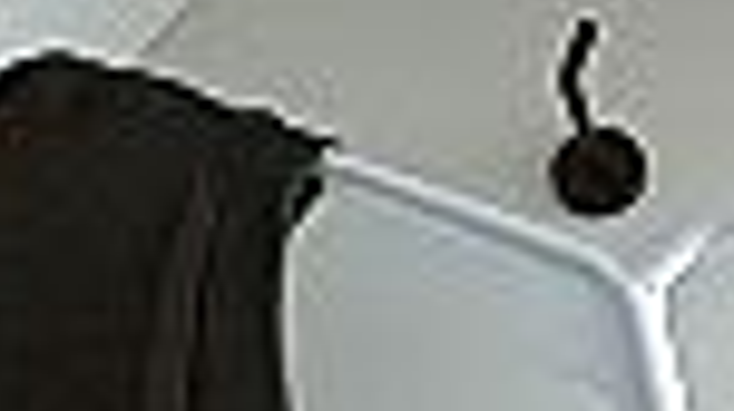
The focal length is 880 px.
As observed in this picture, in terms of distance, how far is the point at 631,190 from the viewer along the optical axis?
0.357m

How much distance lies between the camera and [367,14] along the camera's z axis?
439 millimetres

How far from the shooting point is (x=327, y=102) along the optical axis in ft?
1.412

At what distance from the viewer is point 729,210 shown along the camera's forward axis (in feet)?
1.117

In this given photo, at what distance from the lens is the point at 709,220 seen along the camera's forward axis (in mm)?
341

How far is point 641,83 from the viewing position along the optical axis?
1.234 feet
